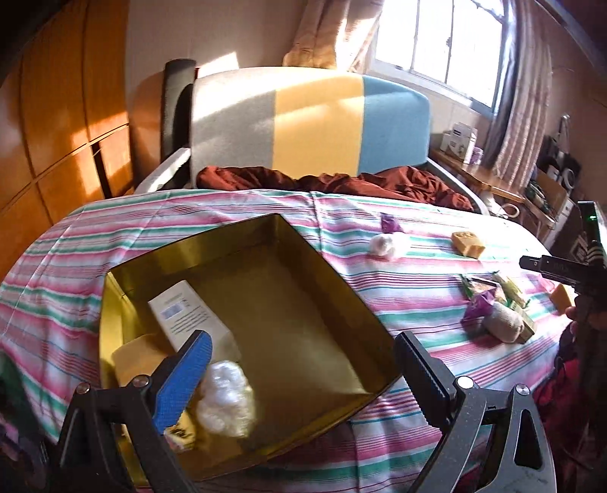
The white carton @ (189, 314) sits 8 inches from the camera.
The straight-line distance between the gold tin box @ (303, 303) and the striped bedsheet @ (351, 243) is 6 inches.
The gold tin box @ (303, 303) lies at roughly 11 inches from the camera.
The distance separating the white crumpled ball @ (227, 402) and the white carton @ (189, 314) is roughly 4 inches.
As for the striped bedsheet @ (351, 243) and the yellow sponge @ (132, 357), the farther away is the striped bedsheet.
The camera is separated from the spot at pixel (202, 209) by 17 inches.
